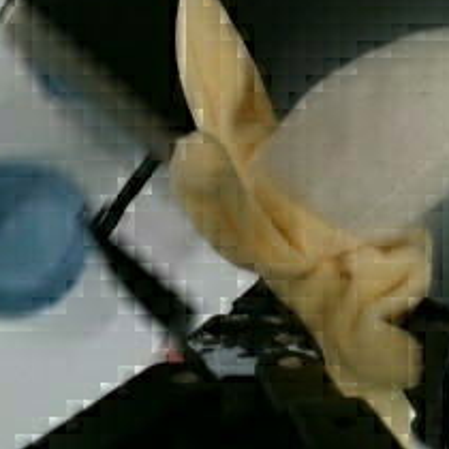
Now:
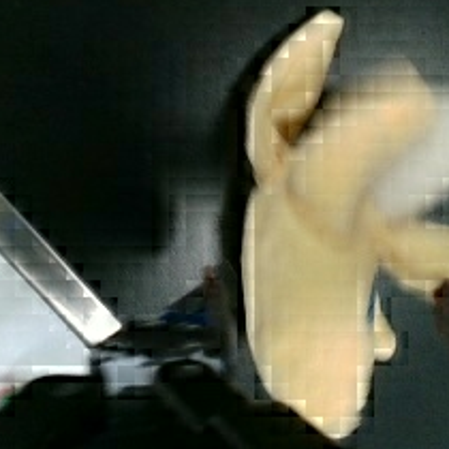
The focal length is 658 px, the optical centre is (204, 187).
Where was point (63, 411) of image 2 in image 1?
on the gripper
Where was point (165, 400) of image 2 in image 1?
on the gripper
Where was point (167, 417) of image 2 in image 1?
on the gripper
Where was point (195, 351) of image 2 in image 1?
on the gripper
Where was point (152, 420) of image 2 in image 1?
on the gripper
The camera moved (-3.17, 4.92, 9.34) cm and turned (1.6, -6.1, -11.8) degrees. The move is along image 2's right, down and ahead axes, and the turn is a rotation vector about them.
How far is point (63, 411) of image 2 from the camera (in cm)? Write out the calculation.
Match in image 1: it moves with the camera, so can't triangulate
Depth ≈ 9.6 cm
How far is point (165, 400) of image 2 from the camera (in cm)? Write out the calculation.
Match in image 1: it moves with the camera, so can't triangulate
Depth ≈ 10.5 cm
